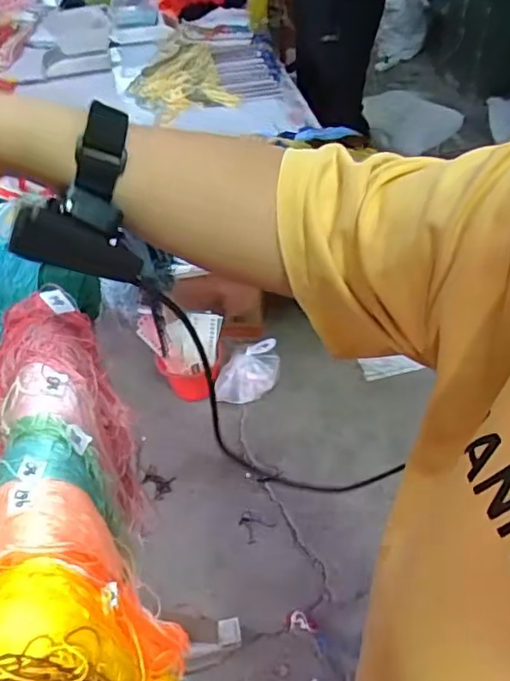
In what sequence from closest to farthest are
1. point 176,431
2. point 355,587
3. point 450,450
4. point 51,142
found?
point 450,450 → point 51,142 → point 355,587 → point 176,431

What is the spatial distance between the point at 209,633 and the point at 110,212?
1.218 m

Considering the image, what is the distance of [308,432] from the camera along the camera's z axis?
5.768ft

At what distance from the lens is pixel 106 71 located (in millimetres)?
2659

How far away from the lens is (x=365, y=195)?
0.327 meters

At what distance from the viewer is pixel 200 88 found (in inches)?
89.21

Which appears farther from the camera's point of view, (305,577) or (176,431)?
(176,431)

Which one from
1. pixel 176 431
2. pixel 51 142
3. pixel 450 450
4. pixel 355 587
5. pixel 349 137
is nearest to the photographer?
pixel 450 450

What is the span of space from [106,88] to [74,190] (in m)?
2.558

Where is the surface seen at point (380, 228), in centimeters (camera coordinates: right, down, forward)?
(6.6, -5.8, 31.0)

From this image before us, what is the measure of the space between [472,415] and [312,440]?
1.488 metres

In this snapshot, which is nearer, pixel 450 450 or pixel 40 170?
pixel 450 450

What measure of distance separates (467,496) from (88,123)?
29.0 cm

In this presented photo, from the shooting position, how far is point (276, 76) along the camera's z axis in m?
2.267

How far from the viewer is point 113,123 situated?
36.6 cm

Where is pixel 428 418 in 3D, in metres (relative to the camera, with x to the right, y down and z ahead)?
(0.089, 0.040, 0.298)

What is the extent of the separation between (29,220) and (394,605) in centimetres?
27.5

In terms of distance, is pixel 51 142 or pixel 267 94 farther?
pixel 267 94

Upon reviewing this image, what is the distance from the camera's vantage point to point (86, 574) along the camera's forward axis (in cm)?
36.0

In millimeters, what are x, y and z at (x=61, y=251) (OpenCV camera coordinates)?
(-108, -49, 328)

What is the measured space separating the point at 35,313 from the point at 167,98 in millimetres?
1992

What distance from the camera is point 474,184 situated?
27.4 cm

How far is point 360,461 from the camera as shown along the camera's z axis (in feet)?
5.552
